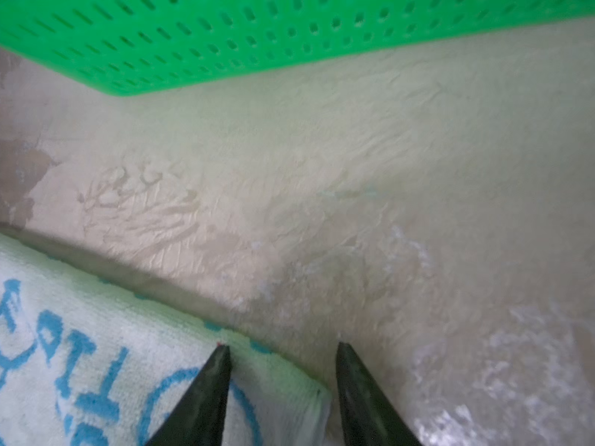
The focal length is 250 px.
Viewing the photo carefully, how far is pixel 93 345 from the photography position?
4.24 inches

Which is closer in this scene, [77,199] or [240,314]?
[240,314]

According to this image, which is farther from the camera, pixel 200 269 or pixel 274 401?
pixel 200 269

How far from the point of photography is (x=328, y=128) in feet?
0.369

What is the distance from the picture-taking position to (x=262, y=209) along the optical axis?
113 mm

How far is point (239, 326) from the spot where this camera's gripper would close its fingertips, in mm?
24

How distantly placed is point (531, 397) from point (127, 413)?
0.497 feet

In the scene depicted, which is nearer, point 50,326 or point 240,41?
point 240,41

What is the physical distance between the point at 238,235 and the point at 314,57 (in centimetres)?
7.9

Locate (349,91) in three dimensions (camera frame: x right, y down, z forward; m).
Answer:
(0.023, -0.055, 0.113)

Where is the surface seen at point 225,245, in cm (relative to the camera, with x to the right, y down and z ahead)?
(-3.3, 1.0, 11.4)

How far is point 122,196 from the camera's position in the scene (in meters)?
0.126

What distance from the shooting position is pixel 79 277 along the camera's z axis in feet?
0.387

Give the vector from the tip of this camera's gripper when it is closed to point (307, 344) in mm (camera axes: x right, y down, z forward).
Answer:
(11, -3, 8)

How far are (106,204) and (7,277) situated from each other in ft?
0.198

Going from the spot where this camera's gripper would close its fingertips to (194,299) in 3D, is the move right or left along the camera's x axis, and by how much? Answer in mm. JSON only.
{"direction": "left", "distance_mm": 41}

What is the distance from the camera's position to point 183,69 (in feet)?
0.346

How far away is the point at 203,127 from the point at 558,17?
0.147 m

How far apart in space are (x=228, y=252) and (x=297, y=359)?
5.1 centimetres

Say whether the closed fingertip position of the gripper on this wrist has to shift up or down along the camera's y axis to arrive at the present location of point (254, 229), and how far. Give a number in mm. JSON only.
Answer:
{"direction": "up", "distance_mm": 47}

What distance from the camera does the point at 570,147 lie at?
97 millimetres

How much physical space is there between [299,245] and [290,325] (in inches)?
1.24

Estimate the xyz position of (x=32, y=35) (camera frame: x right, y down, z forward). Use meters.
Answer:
(-0.089, -0.059, 0.078)

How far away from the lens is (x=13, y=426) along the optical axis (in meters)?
0.115

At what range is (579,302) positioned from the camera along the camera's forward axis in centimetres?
9.1
